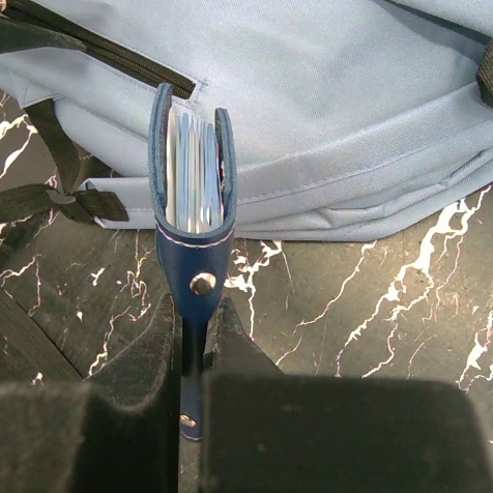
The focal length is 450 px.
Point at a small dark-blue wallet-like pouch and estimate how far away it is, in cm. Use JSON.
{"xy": [195, 254], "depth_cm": 10.2}
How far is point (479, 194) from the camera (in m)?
0.302
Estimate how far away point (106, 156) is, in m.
0.324
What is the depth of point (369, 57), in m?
0.266
